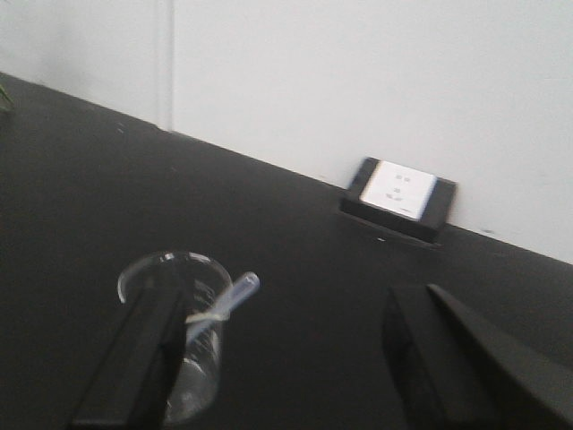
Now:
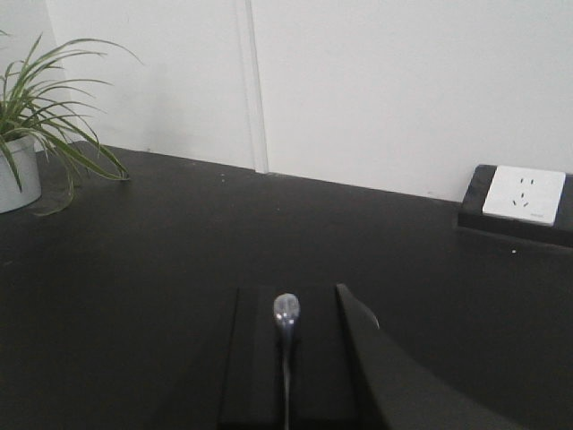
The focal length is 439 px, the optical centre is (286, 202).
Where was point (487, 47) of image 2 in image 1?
[391, 48]
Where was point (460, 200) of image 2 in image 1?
[345, 187]
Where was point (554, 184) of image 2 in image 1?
[424, 184]
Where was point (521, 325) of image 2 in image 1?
[369, 304]
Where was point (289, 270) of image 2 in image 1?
[171, 231]
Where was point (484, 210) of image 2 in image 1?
[362, 199]
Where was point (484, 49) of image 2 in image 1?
[388, 50]
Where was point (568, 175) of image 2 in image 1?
[438, 178]
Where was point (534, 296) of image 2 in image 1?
[387, 280]
